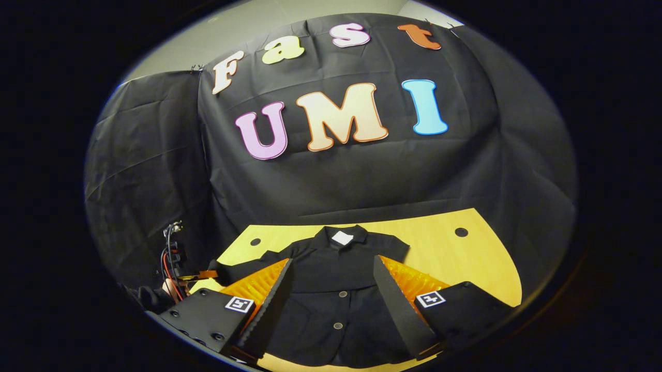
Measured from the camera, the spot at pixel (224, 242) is 991 mm away.
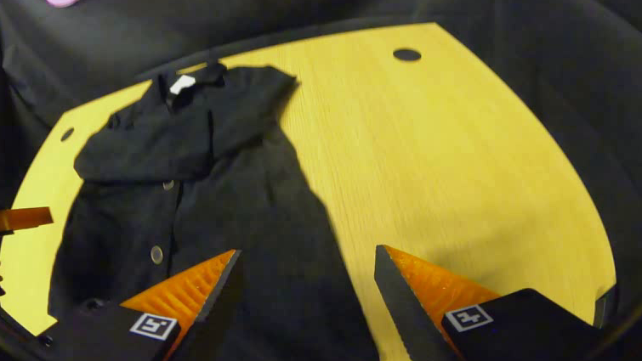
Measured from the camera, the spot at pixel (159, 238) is 269 mm away.
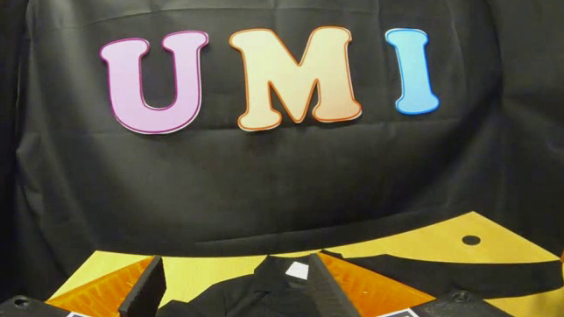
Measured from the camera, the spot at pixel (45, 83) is 573 mm away.
